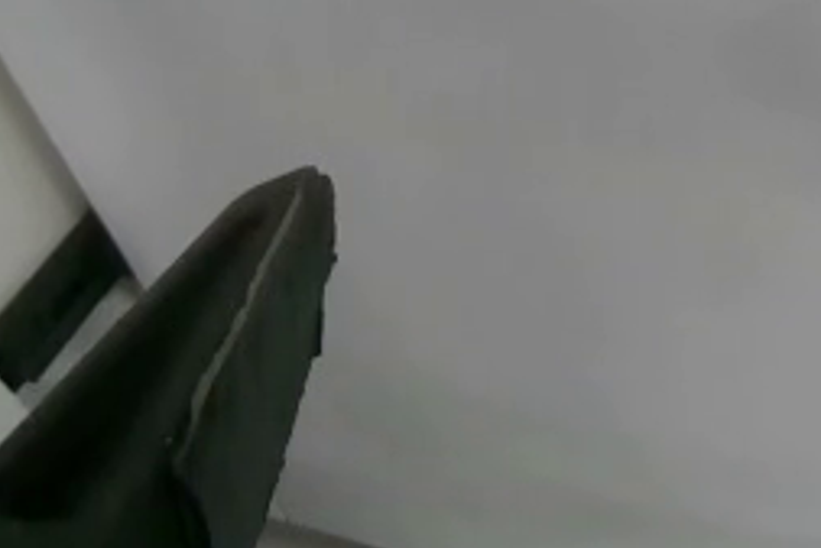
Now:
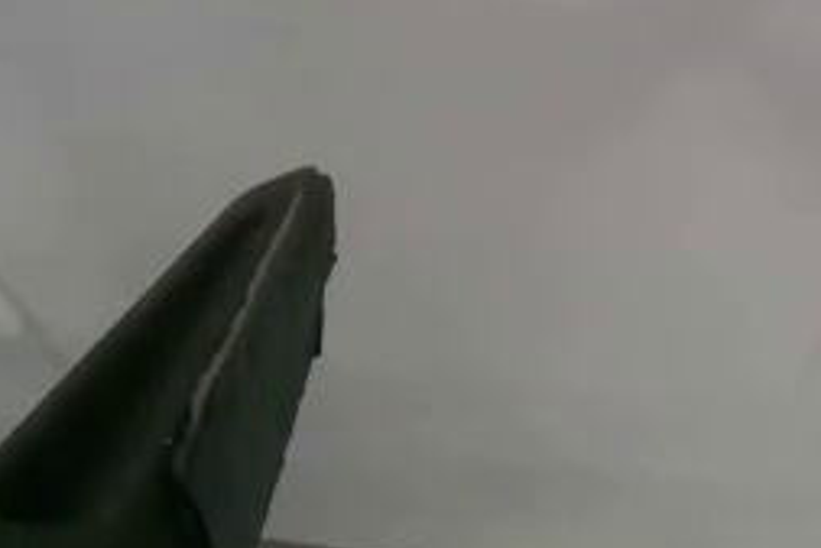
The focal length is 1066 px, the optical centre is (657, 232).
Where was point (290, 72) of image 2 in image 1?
[461, 116]
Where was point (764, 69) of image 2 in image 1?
out of view
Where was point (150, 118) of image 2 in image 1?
[307, 143]
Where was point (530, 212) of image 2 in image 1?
[690, 280]
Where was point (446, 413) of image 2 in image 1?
[560, 458]
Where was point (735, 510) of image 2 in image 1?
out of view
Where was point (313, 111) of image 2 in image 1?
[478, 157]
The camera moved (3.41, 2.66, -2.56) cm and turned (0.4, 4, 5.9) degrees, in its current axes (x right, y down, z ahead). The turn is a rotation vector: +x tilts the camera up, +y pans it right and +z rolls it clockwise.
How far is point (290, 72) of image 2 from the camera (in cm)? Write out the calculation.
Match in image 1: (461, 116)
Lens distortion: small
Corrected for the turn = (461, 116) rotated by (-0.4, -4, -5.9) degrees = (372, 147)
Parallax in x = 372 − 290 = 82 px
Pixels from centre = 372 − 657 = -285 px
Depth = (focal length × move right − pixels from centre × move ahead) ÷ parallax = (1066 × 3.41 − (-285) × (-2.56)) ÷ 82 = (3635.06 − 729.6) ÷ 82 = 2905.46 ÷ 82 = 35.4 cm
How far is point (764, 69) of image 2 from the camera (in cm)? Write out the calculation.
Match in image 1: out of view, so can't triangulate
Depth ≈ 32.7 cm
